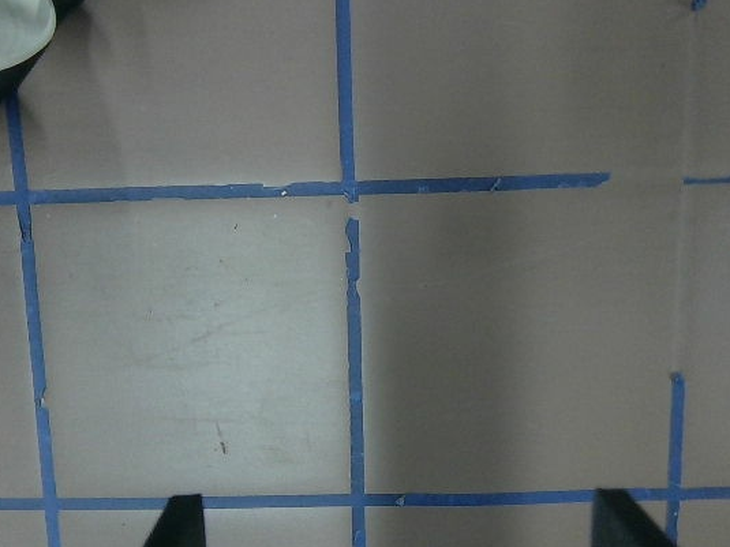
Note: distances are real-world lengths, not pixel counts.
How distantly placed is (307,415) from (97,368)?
0.535 feet

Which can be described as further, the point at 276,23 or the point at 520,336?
the point at 520,336

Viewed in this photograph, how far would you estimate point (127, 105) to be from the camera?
447 millimetres

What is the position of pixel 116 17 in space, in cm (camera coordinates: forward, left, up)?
(43.9, 17.4, 18.0)

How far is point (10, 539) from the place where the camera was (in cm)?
48.9

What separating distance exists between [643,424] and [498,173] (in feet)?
0.718

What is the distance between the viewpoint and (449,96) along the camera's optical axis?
17.70 inches

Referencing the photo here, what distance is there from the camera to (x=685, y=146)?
45.4 centimetres

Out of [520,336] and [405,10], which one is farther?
[520,336]

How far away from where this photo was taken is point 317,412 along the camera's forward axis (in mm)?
479

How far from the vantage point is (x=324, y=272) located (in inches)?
18.31

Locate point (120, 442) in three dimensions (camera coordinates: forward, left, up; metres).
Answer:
(0.480, 0.188, -0.130)

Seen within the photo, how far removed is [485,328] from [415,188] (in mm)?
115

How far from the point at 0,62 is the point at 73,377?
0.234 m

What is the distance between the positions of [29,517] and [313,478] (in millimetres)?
227

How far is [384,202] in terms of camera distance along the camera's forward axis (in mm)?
459

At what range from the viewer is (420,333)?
0.472m

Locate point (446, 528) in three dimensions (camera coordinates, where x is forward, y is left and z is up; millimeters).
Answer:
(492, -63, -198)

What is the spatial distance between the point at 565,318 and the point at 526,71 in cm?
17.9

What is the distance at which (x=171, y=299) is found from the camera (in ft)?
1.529
